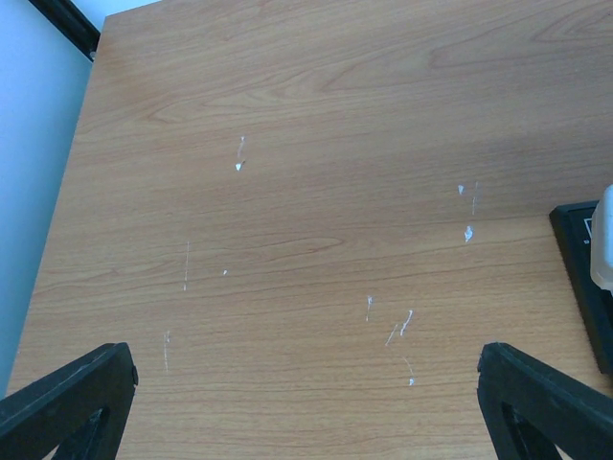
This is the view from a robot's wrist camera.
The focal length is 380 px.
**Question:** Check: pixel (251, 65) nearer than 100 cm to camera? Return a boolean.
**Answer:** true

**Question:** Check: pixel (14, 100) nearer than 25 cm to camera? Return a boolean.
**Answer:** false

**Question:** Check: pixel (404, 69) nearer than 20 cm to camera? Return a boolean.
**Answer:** false

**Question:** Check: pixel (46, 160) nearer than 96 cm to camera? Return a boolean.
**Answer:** true

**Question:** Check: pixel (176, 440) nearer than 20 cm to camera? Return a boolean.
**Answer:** false

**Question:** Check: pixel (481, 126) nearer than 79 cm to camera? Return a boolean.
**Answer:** true

